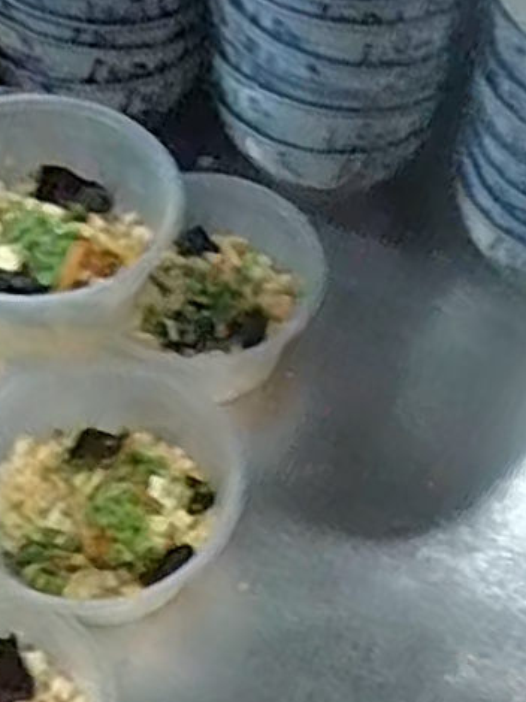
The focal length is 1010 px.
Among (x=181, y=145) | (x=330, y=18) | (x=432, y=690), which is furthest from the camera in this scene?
(x=181, y=145)

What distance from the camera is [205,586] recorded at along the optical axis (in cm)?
65.0

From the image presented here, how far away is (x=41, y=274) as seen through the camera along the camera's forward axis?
611 millimetres

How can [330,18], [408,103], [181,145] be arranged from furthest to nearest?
1. [181,145]
2. [408,103]
3. [330,18]

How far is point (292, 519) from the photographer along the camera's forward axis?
676mm

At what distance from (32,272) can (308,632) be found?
11.14 inches

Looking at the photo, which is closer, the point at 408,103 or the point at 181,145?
the point at 408,103

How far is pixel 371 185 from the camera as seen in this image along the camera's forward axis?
0.820 meters

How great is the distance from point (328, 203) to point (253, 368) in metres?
0.209

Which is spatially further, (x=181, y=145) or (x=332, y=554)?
(x=181, y=145)

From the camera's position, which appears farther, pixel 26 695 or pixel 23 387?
pixel 23 387

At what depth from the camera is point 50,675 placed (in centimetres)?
56.6

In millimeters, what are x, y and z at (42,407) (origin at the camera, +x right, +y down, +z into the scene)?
(-141, 37, 649)

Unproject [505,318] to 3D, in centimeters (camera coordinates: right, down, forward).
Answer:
(19.6, -2.5, 81.3)

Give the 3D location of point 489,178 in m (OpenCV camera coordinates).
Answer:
(0.163, -0.123, 0.734)

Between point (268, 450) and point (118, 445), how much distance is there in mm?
106

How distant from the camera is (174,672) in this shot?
623 mm

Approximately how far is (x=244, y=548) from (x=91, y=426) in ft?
0.421

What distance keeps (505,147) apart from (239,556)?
0.333 meters

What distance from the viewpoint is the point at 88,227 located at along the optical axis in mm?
642

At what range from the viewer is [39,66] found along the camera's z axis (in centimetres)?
81.9

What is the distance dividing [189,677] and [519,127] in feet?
1.370

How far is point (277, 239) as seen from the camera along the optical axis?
29.81 inches
